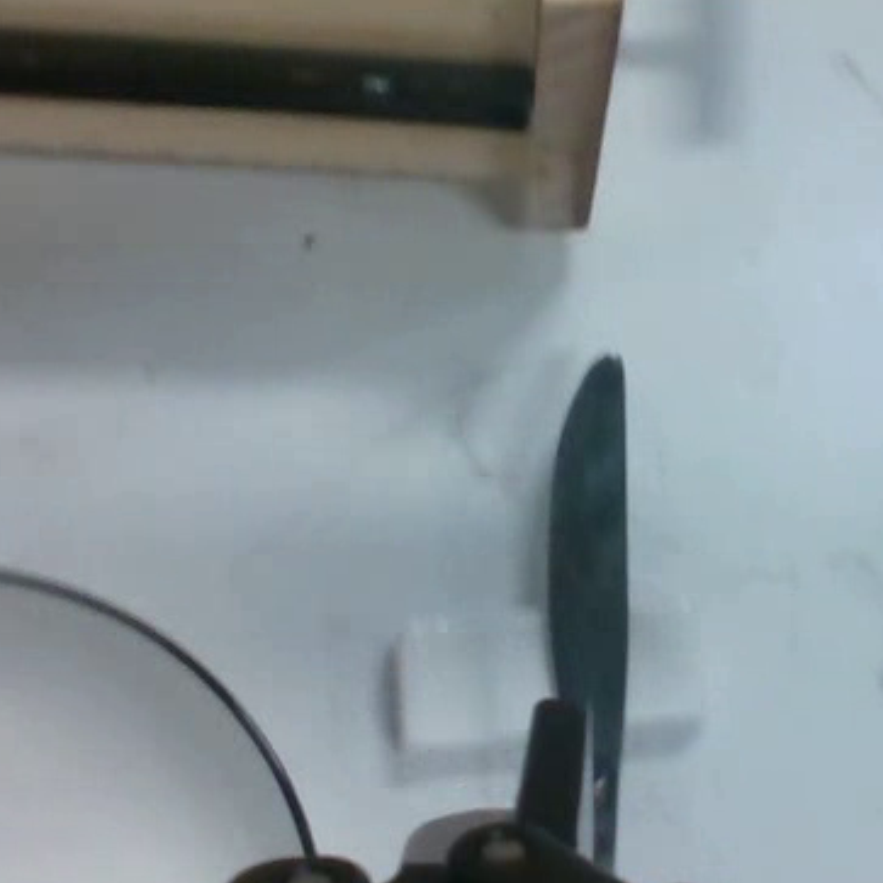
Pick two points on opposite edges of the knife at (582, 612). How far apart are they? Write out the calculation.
Real size ≈ 1.8 cm
Opposite edges: (548, 612), (628, 612)
Size in pixels = 628 - 548 = 80 px
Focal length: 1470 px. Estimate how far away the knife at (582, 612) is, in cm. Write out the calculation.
Distance from the camera = focal length × real size / size in pixels = 1470 × 1.8 / 80 = 33.1 cm
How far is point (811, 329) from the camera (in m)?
0.386
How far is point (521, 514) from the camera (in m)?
0.361
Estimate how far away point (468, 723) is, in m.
0.330
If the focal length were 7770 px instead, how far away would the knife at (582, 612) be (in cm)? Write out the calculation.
Distance from the camera = focal length × real size / size in pixels = 7770 × 1.8 / 80 = 174.8 cm
